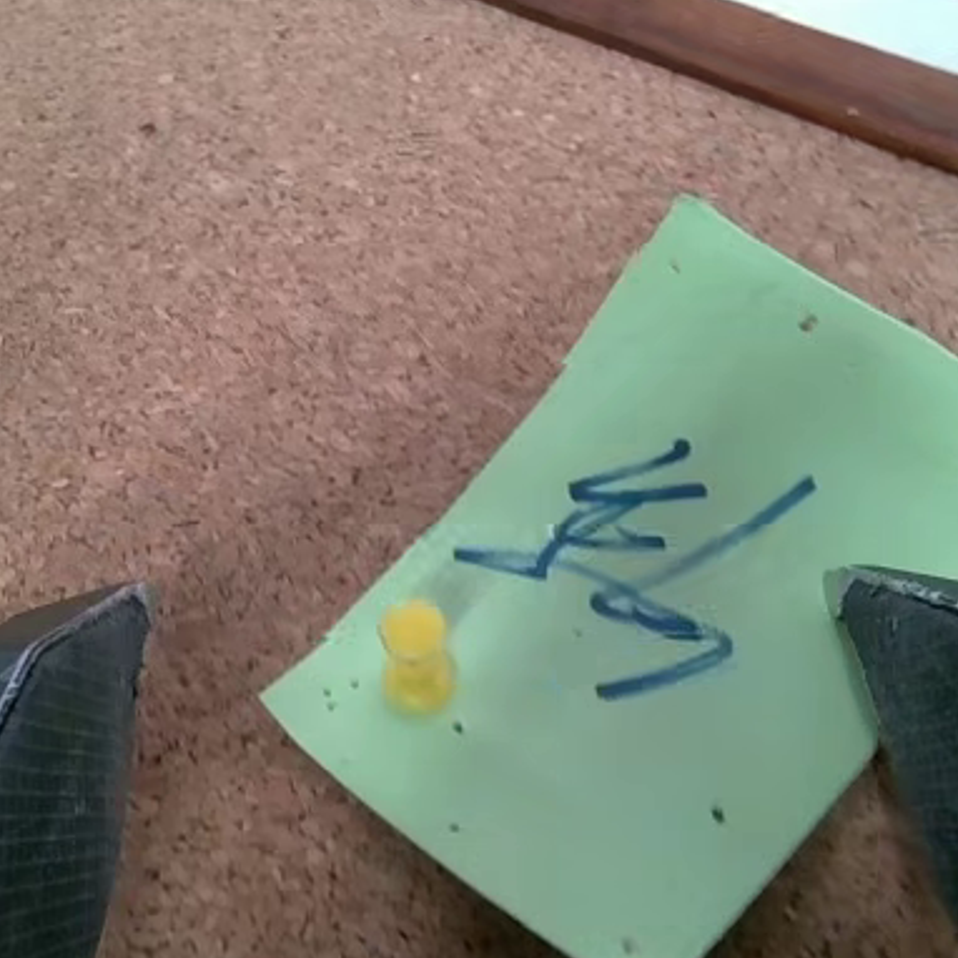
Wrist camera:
Would moving the gripper leftward in the image take it from the yellow pushpin toward the green note? Format: JSON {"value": "no"}
Which direction, as seen by the camera, would carry the yellow pushpin toward the green note rather than away from it: left or right? Format: JSON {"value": "right"}
